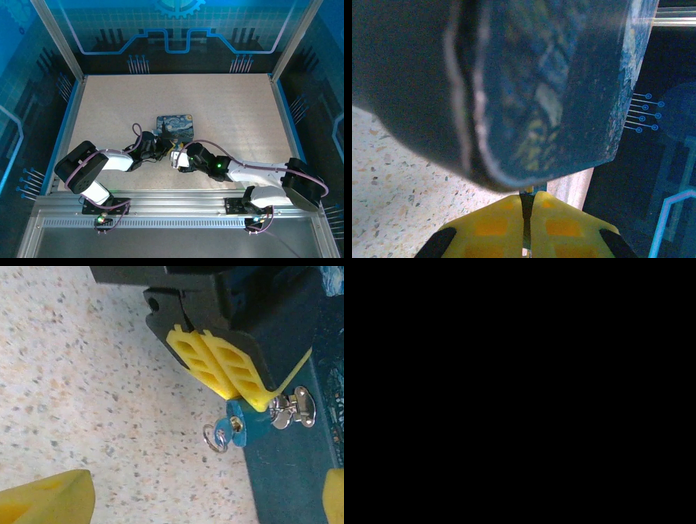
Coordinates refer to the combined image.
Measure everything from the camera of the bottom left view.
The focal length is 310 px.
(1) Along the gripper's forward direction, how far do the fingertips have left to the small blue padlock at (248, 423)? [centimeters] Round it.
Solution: 5 centimeters
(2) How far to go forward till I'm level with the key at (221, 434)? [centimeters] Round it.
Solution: 5 centimeters
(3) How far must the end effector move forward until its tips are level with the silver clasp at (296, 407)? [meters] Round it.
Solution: 0.08 meters
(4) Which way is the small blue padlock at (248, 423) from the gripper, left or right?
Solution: Right
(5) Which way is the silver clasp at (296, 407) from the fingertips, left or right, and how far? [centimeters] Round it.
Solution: Right 5 centimeters
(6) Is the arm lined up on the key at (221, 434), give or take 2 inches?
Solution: Yes
